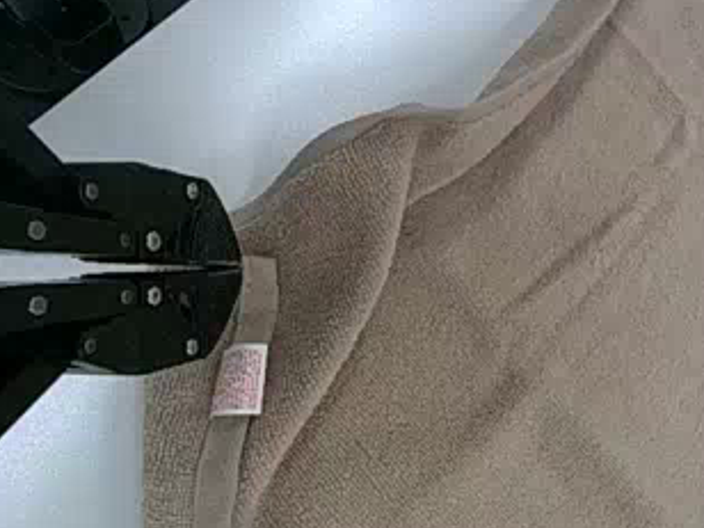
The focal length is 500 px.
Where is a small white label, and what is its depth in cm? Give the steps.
Pixel: (238, 378)
Edges: (236, 414), (242, 344)
Apparent span = sqrt((242 - 236)^2 + (414 - 344)^2) = 70 px
Real span ≈ 2.7 cm
Distance = focal length * real span / apparent span = 500 * 2.7 / 70 = 19.3 cm
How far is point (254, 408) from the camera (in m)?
0.19
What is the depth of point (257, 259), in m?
0.22
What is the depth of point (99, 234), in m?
0.13
